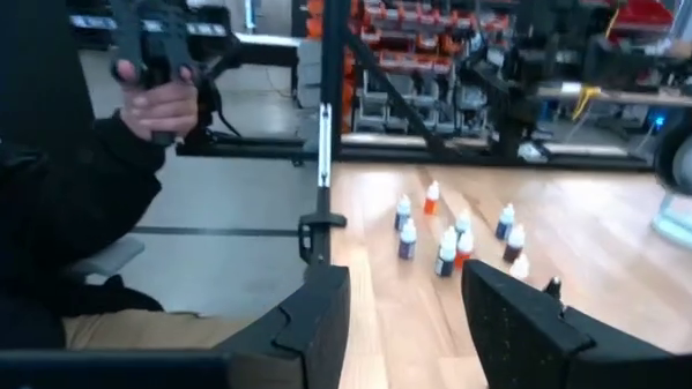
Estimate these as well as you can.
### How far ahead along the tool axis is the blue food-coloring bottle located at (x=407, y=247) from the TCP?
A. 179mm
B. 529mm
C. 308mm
C

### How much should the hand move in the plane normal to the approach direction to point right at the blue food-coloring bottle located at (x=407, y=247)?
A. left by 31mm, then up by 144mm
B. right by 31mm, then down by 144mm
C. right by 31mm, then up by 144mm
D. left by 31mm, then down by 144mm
B

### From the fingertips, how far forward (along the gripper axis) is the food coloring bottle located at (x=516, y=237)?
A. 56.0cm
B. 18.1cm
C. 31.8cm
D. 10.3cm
C

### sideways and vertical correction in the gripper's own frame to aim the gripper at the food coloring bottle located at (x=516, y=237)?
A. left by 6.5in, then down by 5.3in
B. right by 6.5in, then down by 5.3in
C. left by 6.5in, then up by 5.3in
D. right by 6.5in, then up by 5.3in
B

